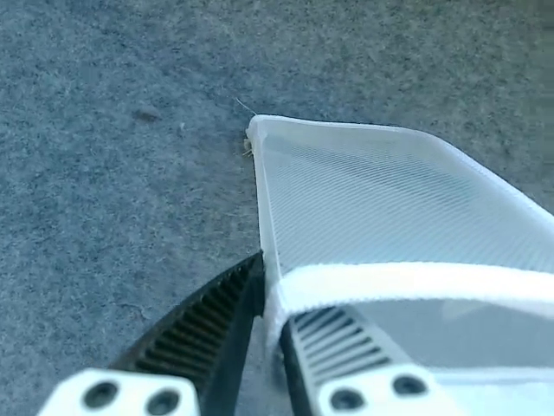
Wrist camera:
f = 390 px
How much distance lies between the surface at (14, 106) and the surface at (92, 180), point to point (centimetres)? About 8 centimetres.
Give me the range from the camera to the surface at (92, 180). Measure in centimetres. Somewhere near 28 centimetres.
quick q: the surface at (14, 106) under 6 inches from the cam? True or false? False.
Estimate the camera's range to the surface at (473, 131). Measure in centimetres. I'd estimate 30 centimetres.
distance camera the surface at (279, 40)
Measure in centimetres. The surface at (279, 40) sits about 30 centimetres away.
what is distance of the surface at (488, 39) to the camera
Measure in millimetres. 308 millimetres, roughly.
